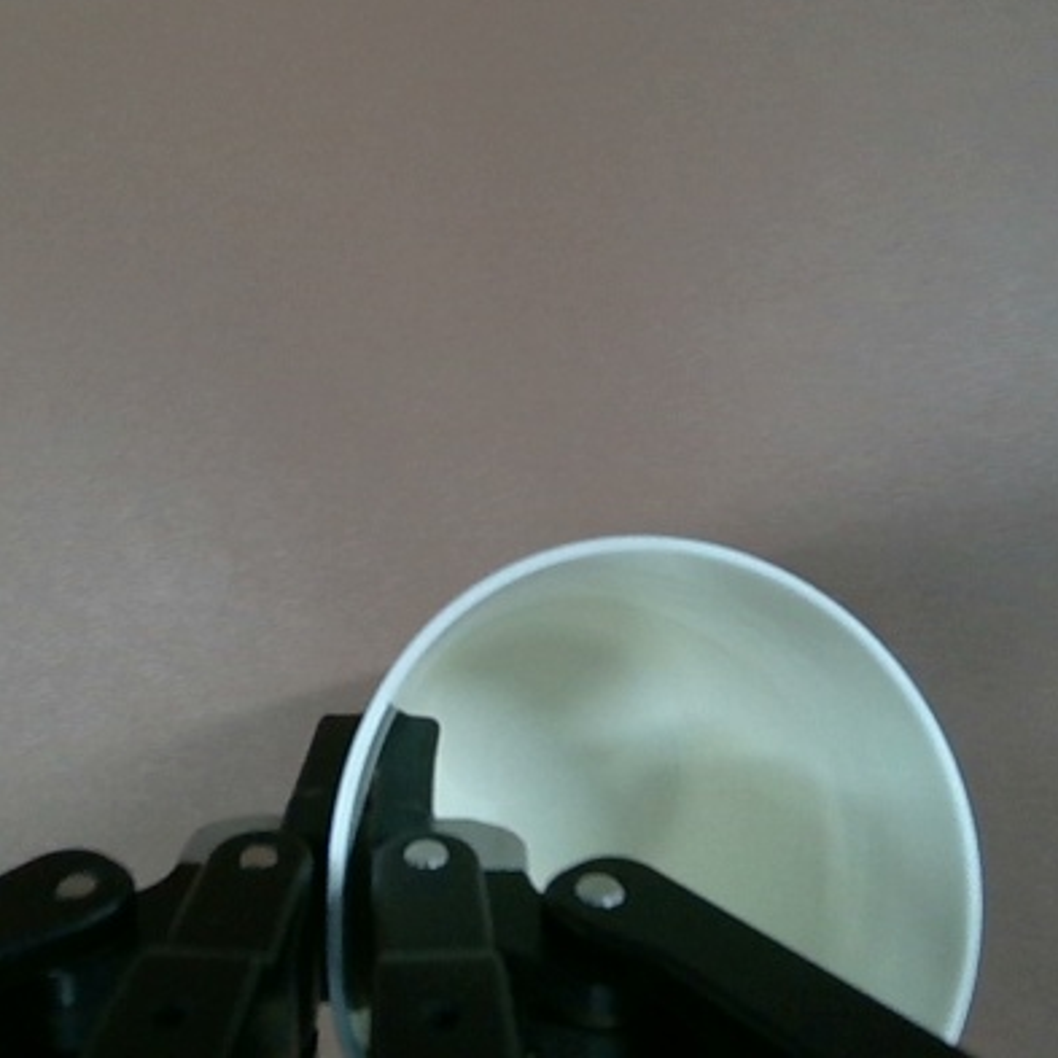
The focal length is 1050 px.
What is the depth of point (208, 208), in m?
0.27
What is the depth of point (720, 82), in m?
0.27
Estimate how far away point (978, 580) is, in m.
0.24
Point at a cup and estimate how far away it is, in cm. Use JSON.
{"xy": [658, 701], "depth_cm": 19.2}
